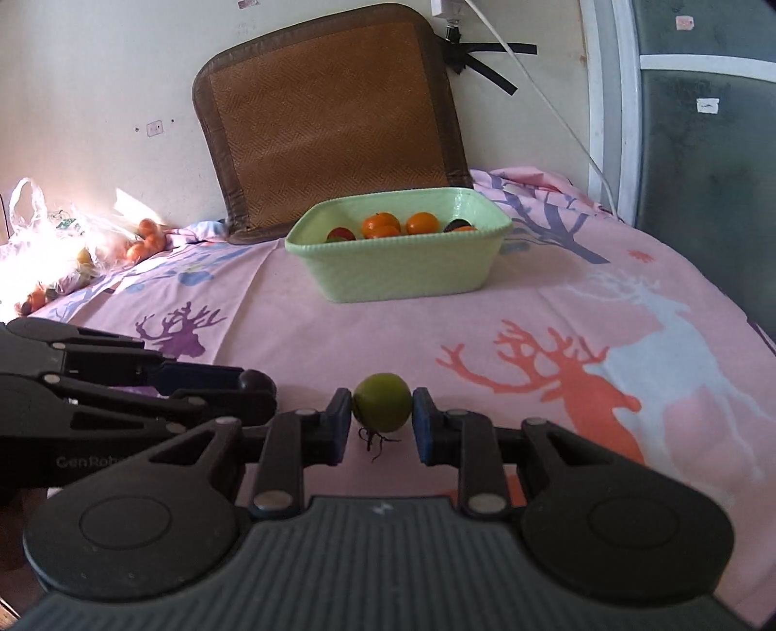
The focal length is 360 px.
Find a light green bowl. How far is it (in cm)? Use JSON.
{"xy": [364, 270], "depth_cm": 25.3}
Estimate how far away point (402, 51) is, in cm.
42.7
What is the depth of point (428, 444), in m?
0.094
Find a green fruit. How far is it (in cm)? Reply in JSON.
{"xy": [381, 397], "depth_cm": 13.2}
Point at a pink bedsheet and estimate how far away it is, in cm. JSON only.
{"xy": [591, 329], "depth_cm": 21.2}
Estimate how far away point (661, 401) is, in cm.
15.2
